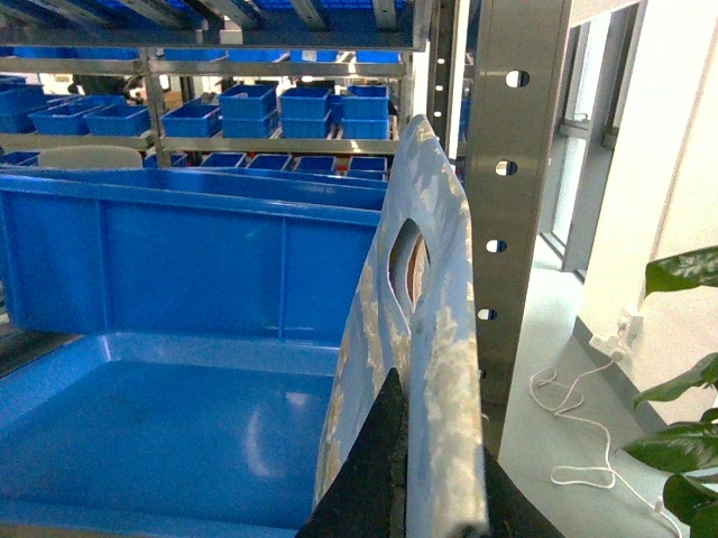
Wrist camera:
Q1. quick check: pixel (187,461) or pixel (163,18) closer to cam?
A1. pixel (187,461)

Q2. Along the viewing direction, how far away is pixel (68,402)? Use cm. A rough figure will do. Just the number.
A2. 40

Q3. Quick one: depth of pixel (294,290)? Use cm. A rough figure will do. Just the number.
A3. 47

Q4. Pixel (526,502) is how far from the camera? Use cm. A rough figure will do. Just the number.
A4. 6

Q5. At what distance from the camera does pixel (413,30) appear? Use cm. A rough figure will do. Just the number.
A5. 87

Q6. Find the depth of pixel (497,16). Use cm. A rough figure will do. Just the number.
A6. 23

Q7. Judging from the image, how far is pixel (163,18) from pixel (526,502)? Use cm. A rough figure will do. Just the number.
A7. 108

